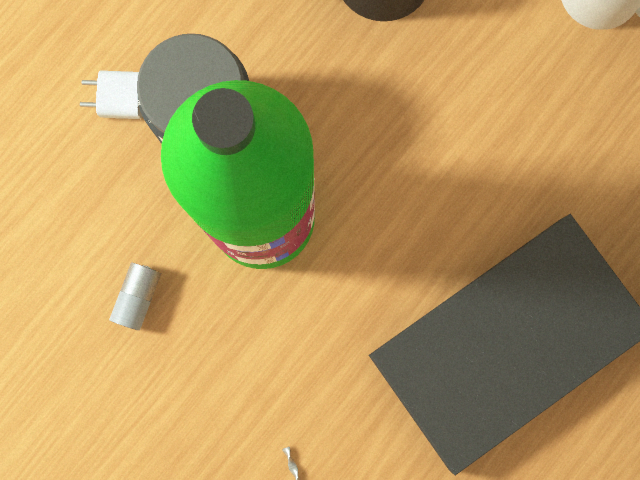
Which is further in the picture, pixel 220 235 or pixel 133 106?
pixel 133 106

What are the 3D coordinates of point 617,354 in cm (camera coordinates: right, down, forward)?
(23.3, 9.0, 69.3)

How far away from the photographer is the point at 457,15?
763 millimetres

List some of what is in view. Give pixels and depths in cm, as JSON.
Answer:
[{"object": "charger", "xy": [115, 95], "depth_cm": 73.0}, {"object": "box", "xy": [510, 343], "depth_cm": 69.4}]

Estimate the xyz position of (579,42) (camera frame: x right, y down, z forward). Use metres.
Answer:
(0.223, -0.170, 0.760)

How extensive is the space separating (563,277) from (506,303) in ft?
0.164

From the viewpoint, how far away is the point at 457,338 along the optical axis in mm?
694

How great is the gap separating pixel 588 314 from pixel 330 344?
20.7 centimetres

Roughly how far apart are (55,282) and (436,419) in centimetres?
32.9

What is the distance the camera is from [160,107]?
0.632 meters

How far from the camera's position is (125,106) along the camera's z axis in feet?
2.391

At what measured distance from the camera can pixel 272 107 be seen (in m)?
0.485

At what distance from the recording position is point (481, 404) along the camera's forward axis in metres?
0.688

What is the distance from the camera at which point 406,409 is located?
717 mm

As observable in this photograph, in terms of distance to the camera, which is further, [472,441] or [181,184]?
[472,441]

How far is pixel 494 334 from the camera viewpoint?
2.279 ft

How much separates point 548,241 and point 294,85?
248mm

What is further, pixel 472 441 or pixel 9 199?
pixel 9 199
